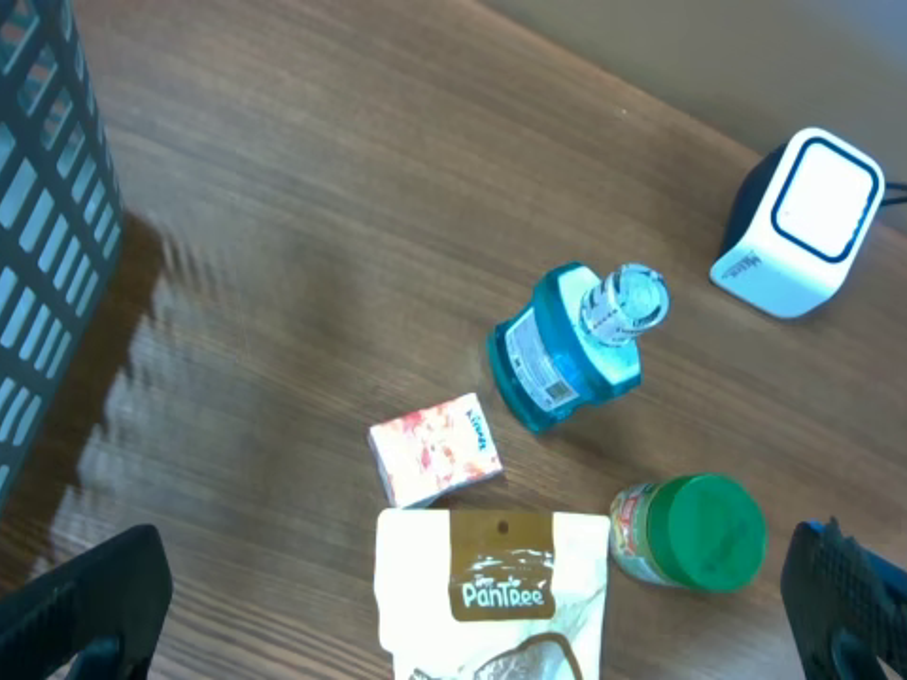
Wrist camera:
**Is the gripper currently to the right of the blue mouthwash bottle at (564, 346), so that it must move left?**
no

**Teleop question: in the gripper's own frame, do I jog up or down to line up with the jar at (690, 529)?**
It's down.

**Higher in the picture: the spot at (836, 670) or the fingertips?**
In the picture, the fingertips appear higher than the spot at (836, 670).

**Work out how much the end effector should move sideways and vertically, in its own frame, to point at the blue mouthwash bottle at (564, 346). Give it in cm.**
You'd move 4.4 cm right and 7.1 cm down.

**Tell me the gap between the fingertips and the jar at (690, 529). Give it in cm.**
The gap is 29.2 cm.

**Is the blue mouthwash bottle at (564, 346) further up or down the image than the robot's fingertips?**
The blue mouthwash bottle at (564, 346) is further up in the image.

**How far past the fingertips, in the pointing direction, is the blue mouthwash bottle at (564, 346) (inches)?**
Something like 8.5 in.

